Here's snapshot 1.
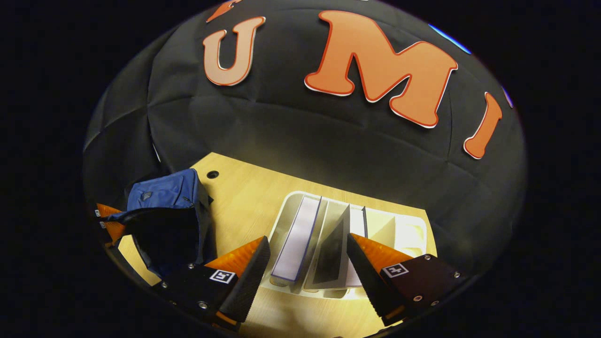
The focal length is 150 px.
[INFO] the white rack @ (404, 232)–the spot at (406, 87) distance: 0.384 m.
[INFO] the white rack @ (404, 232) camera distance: 0.261 m.
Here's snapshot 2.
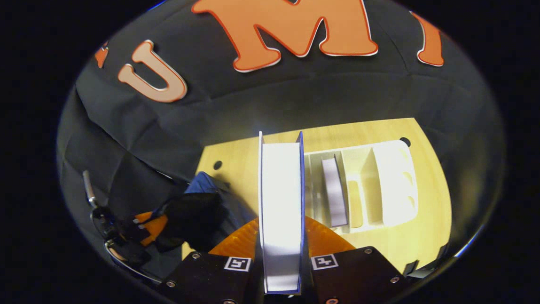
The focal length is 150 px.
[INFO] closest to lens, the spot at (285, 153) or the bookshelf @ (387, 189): The spot at (285, 153).
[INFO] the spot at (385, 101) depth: 0.393 m.
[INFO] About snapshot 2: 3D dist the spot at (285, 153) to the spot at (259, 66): 0.321 m.
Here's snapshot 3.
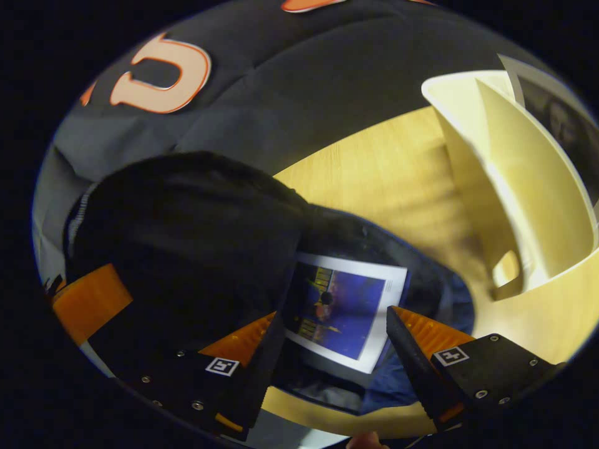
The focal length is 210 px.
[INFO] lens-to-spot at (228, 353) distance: 0.083 m.
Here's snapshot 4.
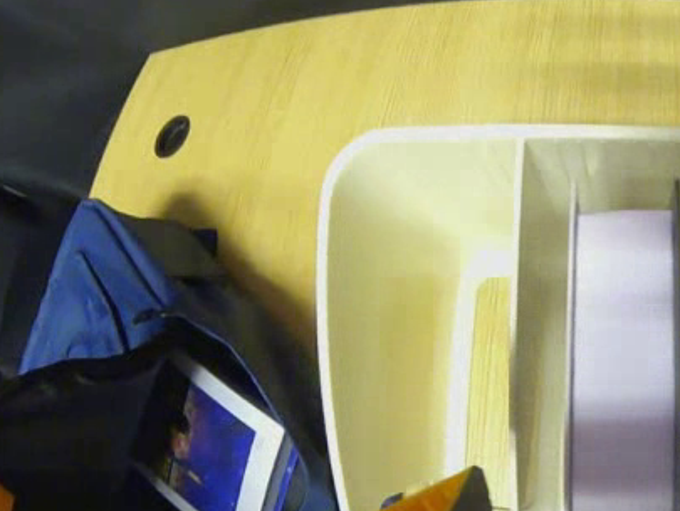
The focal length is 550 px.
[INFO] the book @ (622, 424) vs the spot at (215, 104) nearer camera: The book @ (622, 424).
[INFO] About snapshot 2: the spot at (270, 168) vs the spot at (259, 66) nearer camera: The spot at (270, 168).
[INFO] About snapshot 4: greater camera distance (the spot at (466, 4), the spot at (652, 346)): The spot at (466, 4).
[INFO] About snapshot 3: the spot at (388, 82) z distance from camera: 0.291 m.
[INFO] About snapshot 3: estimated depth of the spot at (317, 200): 0.463 m.
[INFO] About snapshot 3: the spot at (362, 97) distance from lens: 0.349 m.
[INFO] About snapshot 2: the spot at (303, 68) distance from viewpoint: 0.327 m.
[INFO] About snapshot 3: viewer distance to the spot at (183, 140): 0.445 m.
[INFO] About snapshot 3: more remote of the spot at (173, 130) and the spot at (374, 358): The spot at (173, 130).
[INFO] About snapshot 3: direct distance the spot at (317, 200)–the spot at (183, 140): 0.421 m.
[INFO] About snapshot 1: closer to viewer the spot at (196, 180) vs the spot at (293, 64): The spot at (293, 64).
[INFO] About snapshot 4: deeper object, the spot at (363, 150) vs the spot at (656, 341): The spot at (363, 150).
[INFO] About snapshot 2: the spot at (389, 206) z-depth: 0.253 m.
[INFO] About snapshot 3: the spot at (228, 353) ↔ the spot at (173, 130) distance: 0.572 m.
